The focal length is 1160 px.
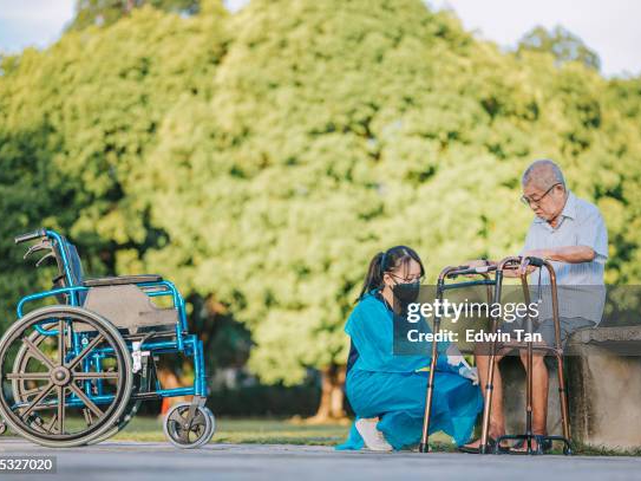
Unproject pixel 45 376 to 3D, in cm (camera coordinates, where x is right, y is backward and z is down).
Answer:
(-148, -628, 73)

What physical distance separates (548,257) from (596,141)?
15025 mm

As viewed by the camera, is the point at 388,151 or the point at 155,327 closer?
the point at 155,327

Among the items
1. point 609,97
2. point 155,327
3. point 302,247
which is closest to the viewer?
point 155,327

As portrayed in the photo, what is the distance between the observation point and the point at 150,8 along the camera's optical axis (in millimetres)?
22866

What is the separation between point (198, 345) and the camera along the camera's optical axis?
668 cm

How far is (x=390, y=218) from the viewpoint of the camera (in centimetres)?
1901

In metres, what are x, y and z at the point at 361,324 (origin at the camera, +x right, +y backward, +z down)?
(0.24, -6.82, 0.49)

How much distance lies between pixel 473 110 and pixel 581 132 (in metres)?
2.53

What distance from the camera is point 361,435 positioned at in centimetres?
673

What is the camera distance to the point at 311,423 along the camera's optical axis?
19970 mm

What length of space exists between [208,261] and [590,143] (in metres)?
7.23

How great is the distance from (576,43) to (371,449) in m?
23.5

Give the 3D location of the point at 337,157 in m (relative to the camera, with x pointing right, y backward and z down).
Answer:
(0.27, -19.25, -1.37)

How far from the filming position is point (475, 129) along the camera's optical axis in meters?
19.6

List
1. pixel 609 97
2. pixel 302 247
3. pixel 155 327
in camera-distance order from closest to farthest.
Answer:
1. pixel 155 327
2. pixel 302 247
3. pixel 609 97

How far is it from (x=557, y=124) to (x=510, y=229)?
2640 mm

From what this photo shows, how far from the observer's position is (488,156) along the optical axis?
19.1 m

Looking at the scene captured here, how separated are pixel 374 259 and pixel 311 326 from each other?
11.7 metres

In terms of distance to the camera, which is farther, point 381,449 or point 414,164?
point 414,164

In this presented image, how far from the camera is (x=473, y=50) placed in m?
20.8

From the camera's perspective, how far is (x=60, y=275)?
267 inches
